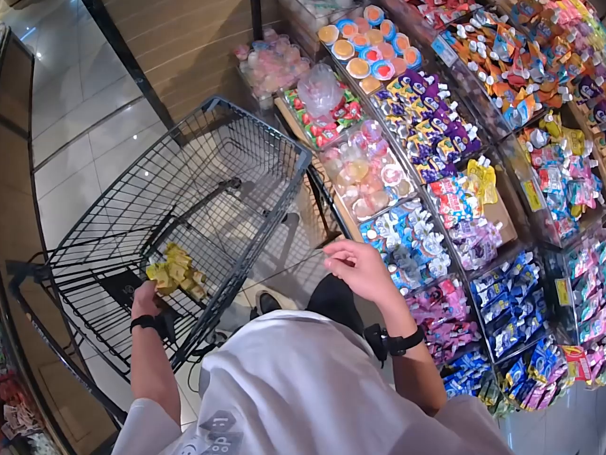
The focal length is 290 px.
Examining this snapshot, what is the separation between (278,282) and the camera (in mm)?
1459

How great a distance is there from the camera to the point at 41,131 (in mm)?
1370

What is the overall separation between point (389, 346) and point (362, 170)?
1.962 feet

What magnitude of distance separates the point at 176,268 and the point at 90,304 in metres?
0.415

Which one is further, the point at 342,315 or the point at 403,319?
the point at 342,315

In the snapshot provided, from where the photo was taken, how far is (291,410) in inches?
10.60

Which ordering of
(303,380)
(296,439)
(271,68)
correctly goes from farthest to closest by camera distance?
(271,68)
(303,380)
(296,439)

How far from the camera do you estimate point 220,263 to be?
1.095 meters

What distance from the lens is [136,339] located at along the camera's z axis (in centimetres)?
48.4

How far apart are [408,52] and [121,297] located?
1.138 m

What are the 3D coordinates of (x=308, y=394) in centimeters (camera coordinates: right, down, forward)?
(1.0, 19.3, 29.7)

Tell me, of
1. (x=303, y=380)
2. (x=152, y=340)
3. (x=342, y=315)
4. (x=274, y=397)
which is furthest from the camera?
(x=342, y=315)

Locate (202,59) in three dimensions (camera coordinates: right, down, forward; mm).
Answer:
(-401, -709, 1008)

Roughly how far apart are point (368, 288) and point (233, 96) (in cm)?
128.2

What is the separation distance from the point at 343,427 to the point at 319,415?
32 mm

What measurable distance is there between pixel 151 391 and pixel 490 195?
0.940 m

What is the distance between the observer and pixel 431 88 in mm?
687

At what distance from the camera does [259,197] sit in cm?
145.8

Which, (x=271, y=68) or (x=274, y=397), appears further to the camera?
(x=271, y=68)

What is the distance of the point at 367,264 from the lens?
47.3 centimetres

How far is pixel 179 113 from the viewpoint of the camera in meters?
1.245

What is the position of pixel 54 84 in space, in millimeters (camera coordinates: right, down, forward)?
(-1894, -1162, 1420)
